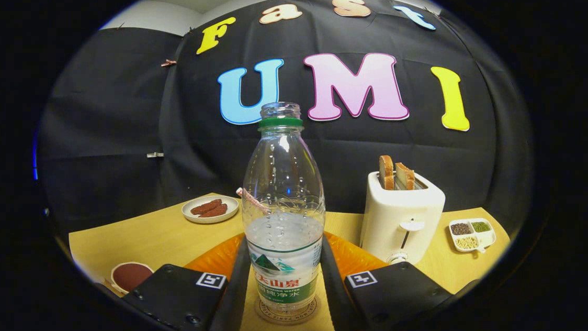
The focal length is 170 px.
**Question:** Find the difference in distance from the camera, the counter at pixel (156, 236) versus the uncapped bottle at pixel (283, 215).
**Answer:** Roughly 8.5 inches.

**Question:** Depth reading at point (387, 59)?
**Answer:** Roughly 16.2 inches.

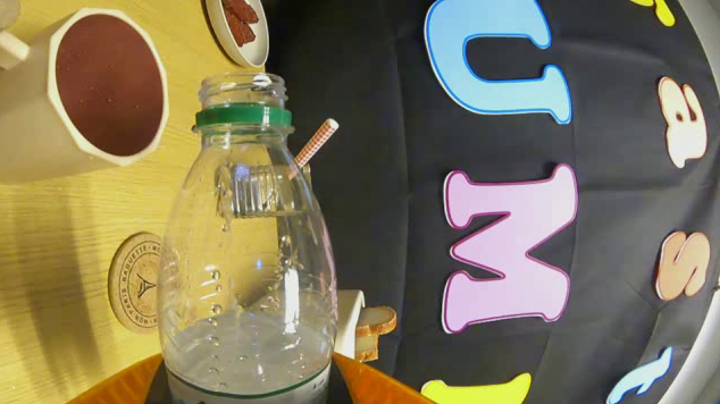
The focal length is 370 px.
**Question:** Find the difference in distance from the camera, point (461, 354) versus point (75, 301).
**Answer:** Roughly 20.2 inches.

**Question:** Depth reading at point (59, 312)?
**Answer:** Roughly 6.5 inches.

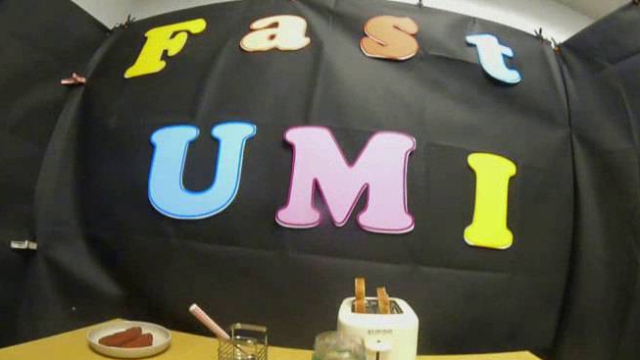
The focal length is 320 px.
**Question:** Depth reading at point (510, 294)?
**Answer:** Roughly 25.9 inches.

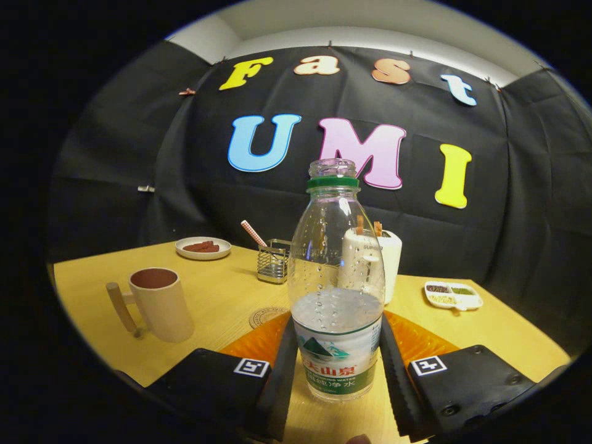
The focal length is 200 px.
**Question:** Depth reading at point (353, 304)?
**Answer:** Roughly 3.8 inches.

